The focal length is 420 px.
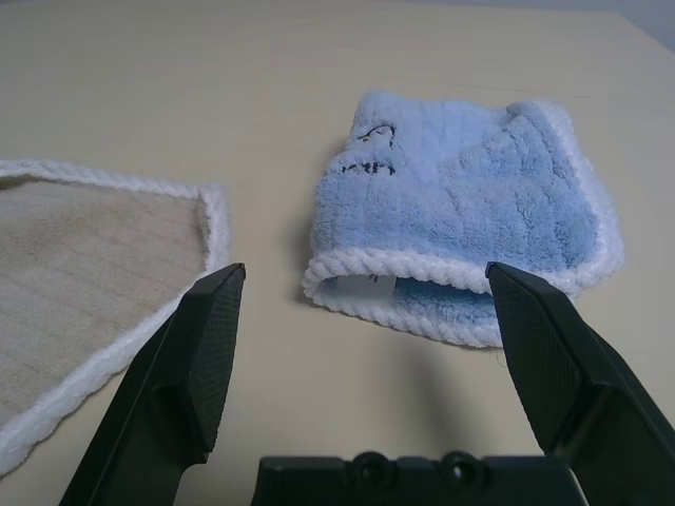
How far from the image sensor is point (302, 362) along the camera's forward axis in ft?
0.540

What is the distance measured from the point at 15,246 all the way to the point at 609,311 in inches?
11.07

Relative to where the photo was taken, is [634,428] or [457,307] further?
[457,307]

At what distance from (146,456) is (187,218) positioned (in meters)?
0.166

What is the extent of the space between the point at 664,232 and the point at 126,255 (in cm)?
28.4

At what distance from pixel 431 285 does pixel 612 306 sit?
8.7cm

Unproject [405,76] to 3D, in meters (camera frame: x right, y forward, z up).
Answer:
(0.069, 0.386, 0.164)

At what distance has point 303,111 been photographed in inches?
12.98

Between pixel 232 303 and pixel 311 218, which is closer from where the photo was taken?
pixel 232 303

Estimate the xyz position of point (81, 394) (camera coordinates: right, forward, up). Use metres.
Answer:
(-0.088, 0.145, -0.050)

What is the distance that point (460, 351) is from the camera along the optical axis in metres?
0.168

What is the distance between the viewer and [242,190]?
0.251 metres

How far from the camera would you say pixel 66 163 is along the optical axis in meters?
0.252

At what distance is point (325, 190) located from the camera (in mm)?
182

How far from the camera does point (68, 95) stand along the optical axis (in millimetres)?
339

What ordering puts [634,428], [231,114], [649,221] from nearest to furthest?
[634,428] → [649,221] → [231,114]

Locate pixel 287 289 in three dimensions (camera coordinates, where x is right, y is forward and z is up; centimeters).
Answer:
(-2.1, 19.3, -1.7)

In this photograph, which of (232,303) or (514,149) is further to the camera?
(514,149)

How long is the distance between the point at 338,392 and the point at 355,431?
16mm

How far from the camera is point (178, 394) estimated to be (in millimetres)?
78

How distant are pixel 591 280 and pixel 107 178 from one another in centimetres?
25.4

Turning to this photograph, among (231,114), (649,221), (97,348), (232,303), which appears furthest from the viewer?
(231,114)

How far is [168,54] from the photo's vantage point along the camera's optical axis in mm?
411
